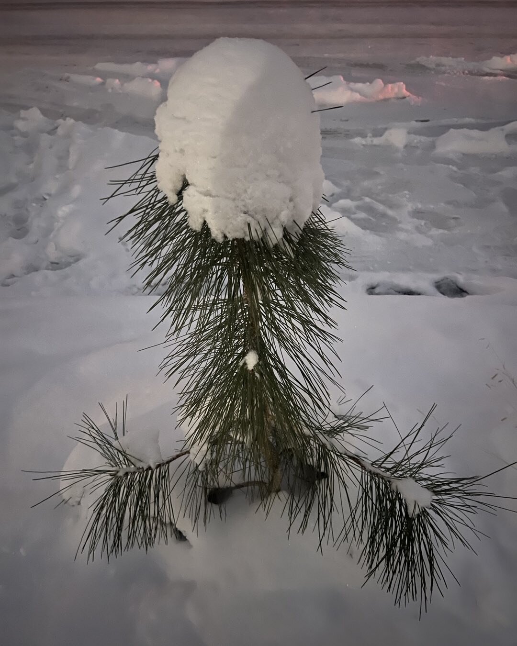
(1) I'm wondering whether the small pine tree near (268, 403) is less wide than 9.2 inches. (yes/no)
Solution: no
(2) Let's figure out how wide the snow cap on tree near (241, 140) is.
Solution: 9.3 inches
(3) i need the depth for the snow cap on tree near (241, 140)
Solution: 27.6 inches
(4) From the snow cap on tree near (241, 140), how far is the small pine tree near (268, 403)?
Solution: 14.6 inches
